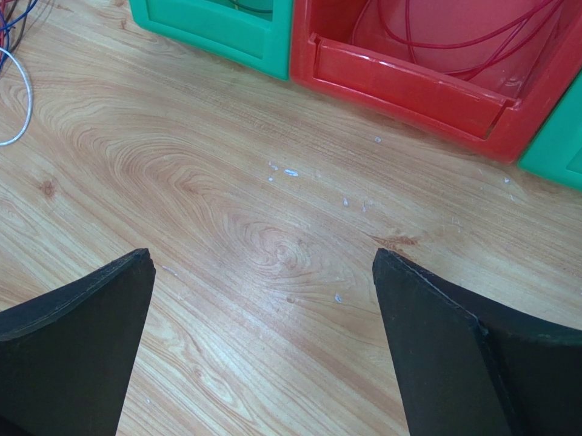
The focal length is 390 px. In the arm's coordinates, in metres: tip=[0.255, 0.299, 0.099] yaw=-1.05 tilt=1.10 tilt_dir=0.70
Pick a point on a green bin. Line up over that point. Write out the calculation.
Green bin: pixel (234, 28)
Where the gripper would land: (311, 271)
Error right in the image: about -0.030 m
Error up in the image: about 0.133 m
Image right, in the arm's axes = (cos(yaw), sin(yaw)) = (cos(-1.05), sin(-1.05)) = (0.498, -0.867)
Image up, in the arm's axes = (-sin(yaw), cos(yaw)) = (0.867, 0.498)
Move = error right * image right + error up * image up = -0.030 * (0.498, -0.867) + 0.133 * (0.867, 0.498) = (0.100, 0.092) m
Target = tip + move = (0.255, 0.299) + (0.100, 0.092) = (0.355, 0.391) m
Distance to move = sqrt(0.100^2 + 0.092^2) = 0.136 m
Already lined up (within 0.02 m)? 0.136 >= 0.02, so no
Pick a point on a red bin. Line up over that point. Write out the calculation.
Red bin: pixel (461, 65)
Where the gripper would land: (311, 271)
Error right in the image: about 0.087 m
Error up in the image: about 0.110 m
Image right, in the arm's axes = (cos(yaw), sin(yaw)) = (cos(-1.05), sin(-1.05)) = (0.498, -0.867)
Image up, in the arm's axes = (-sin(yaw), cos(yaw)) = (0.867, 0.498)
Move = error right * image right + error up * image up = 0.087 * (0.498, -0.867) + 0.110 * (0.867, 0.498) = (0.139, -0.021) m
Target = tip + move = (0.255, 0.299) + (0.139, -0.021) = (0.394, 0.278) m
Distance to move = sqrt(0.139^2 + (-0.021)^2) = 0.141 m
Already lined up (within 0.02 m)? 0.141 >= 0.02, so no
